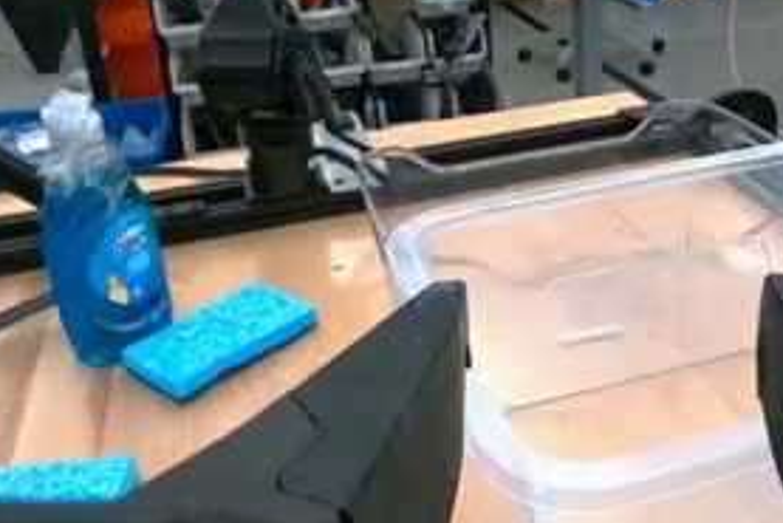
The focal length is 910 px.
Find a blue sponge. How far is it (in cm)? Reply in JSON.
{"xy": [258, 320], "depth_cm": 58.0}
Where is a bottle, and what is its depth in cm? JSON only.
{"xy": [100, 236], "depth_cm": 54.4}
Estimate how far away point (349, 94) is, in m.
2.379
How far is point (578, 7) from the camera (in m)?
2.790
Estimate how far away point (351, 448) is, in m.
0.065
